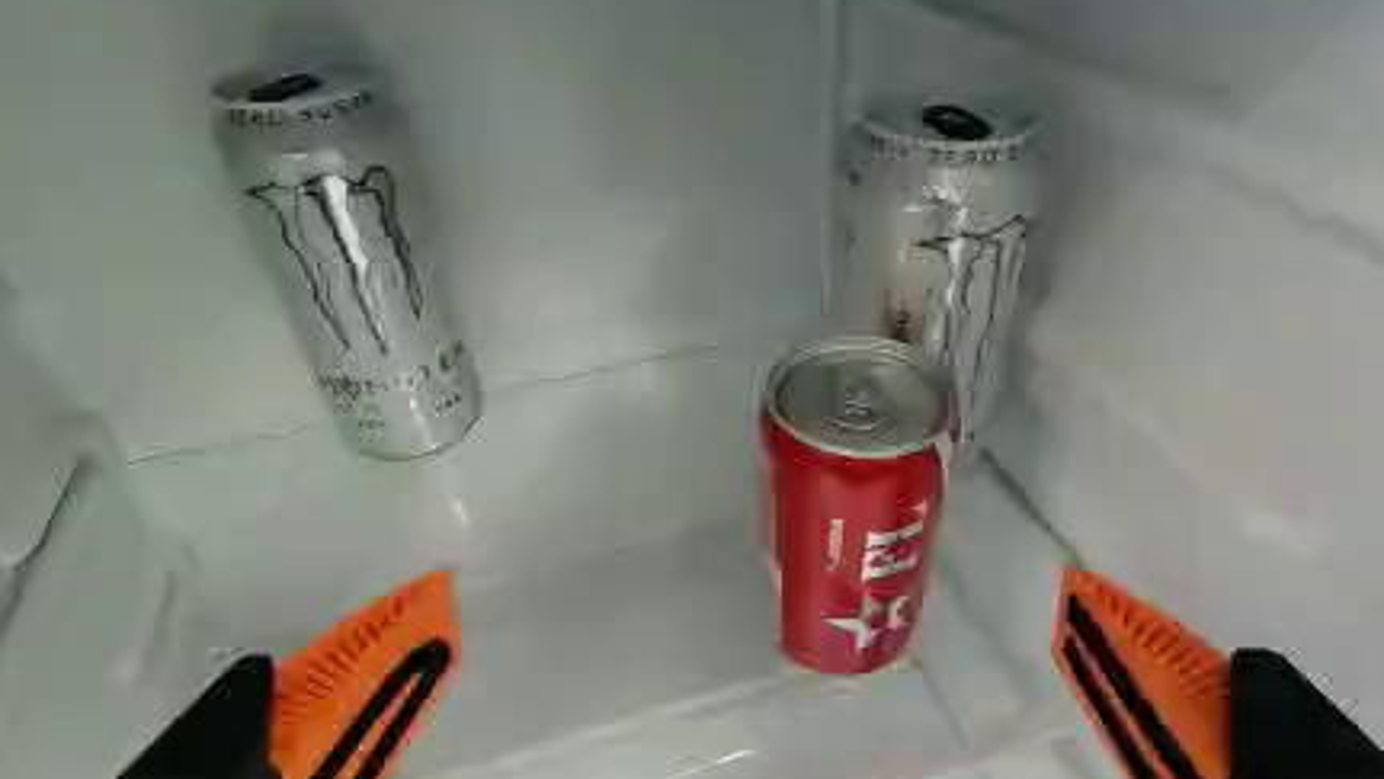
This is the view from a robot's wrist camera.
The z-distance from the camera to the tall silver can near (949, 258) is 9.2 in.
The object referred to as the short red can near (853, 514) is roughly 4.3 in long.
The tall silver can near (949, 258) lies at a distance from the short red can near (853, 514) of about 3.4 in.
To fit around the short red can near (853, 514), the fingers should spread 1.9 in.
